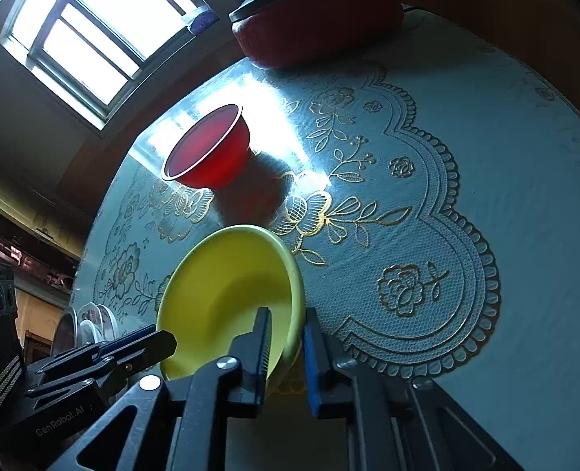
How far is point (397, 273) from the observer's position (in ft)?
0.467

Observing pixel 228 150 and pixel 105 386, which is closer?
pixel 105 386

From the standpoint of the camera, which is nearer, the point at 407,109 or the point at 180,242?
the point at 407,109

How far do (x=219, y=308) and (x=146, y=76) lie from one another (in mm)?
1649

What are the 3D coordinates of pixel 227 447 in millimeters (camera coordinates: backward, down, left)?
(-130, 155, 45)

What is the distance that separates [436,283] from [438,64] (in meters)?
0.276

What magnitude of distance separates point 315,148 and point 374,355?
188 mm

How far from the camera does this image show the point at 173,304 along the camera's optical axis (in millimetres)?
166

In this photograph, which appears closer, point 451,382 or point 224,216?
point 451,382

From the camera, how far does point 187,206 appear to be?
29.7 cm

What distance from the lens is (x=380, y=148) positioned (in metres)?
0.195

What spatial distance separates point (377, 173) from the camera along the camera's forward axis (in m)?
0.185

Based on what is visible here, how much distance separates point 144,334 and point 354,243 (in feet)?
0.535

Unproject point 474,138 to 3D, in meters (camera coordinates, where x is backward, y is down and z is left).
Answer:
(-0.154, -0.082, -0.151)

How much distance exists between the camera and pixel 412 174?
0.169m

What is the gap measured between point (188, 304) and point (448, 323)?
17.5 cm

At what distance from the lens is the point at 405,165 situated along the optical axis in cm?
17.6

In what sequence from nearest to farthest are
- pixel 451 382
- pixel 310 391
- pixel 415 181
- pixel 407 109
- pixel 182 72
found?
pixel 310 391
pixel 451 382
pixel 415 181
pixel 407 109
pixel 182 72

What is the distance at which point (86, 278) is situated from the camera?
416 mm

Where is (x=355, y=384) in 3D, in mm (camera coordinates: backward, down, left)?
(-65, 45, -20)

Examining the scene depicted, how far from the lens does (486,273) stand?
0.371ft

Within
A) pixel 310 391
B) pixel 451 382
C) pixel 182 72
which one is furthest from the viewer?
pixel 182 72

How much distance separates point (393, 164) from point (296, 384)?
0.570ft
